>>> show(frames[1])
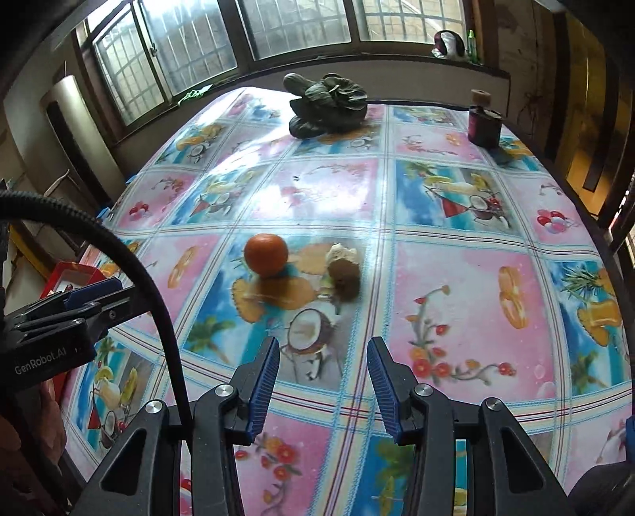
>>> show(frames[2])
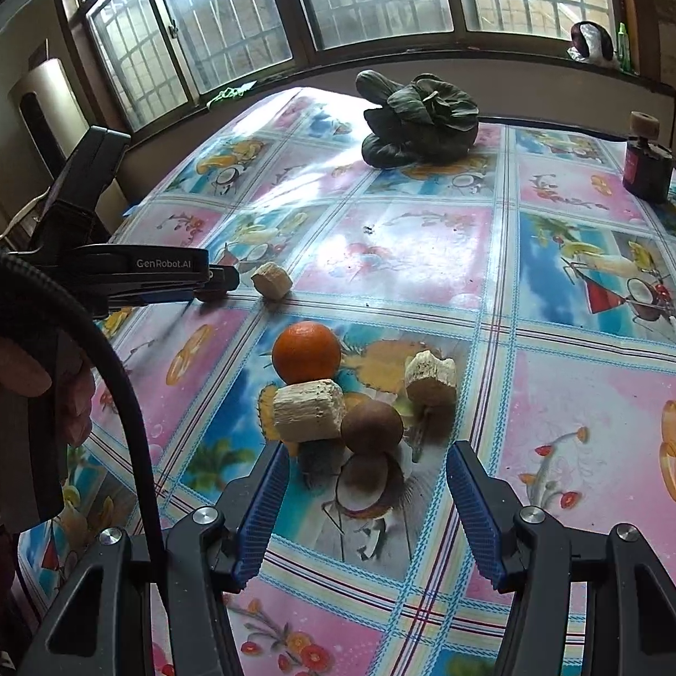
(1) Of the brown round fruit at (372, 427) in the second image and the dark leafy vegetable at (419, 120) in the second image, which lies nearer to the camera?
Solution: The brown round fruit, it seems.
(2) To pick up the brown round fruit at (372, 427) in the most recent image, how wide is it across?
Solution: Approximately 26 mm.
